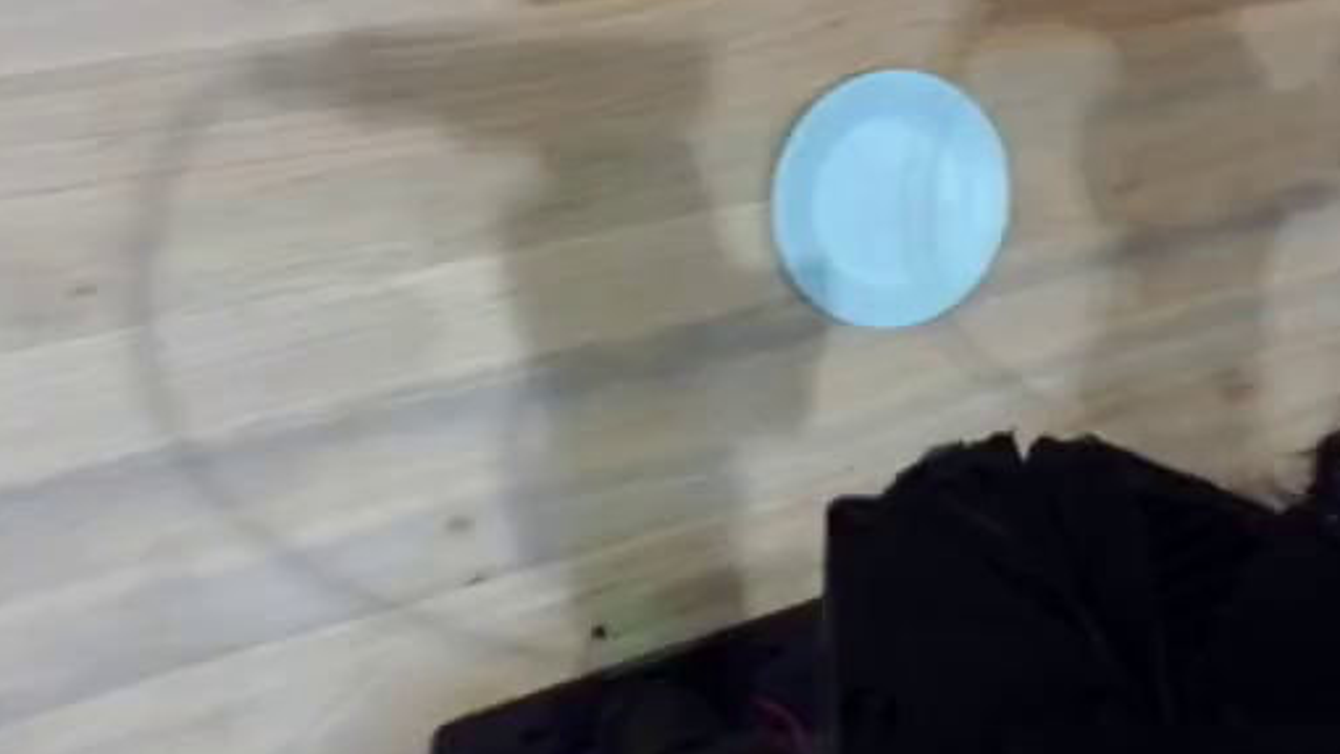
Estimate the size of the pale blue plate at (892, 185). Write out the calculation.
Real span ≈ 11.4 cm
Edge pixels: (890, 72), (890, 327)
Span in pixels = 327 - 72 = 255 px
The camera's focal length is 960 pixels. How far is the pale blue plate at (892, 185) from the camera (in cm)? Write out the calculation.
Distance from the camera = focal length * real span / span in pixels = 960 * 11.4 / 255 = 42.9 cm
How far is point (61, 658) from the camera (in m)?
0.373
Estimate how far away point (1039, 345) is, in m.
0.483
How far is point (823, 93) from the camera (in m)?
0.420
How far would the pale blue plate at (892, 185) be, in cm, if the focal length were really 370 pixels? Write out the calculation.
Distance from the camera = focal length * real span / span in pixels = 370 * 11.4 / 255 = 16.5 cm
